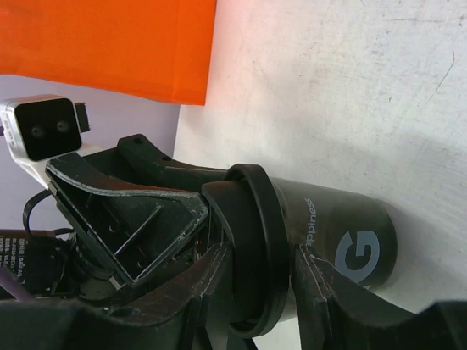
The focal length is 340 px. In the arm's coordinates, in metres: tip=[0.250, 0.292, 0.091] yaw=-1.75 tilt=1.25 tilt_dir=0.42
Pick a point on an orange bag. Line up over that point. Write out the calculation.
Orange bag: pixel (126, 45)
Going straight down, the gripper lands at: (316, 238)
Gap right in the picture ≈ -0.348 m
Gap up in the picture ≈ 0.237 m
Picture right, in the arm's axes = (cos(yaw), sin(yaw)) = (cos(-1.75), sin(-1.75)) = (-0.178, -0.984)
Picture up, in the arm's axes = (-sin(yaw), cos(yaw)) = (0.984, -0.178)
Move = gap right × picture right + gap up × picture up = -0.348 × (-0.178, -0.984) + 0.237 × (0.984, -0.178) = (0.295, 0.300) m
New position = tip + move = (0.250, 0.292) + (0.295, 0.300) = (0.545, 0.592) m
Length of the move = √(0.295² + 0.300²) = 0.421 m
Lined up to begin with (within 0.02 m)? 0.421 ≥ 0.02, so no
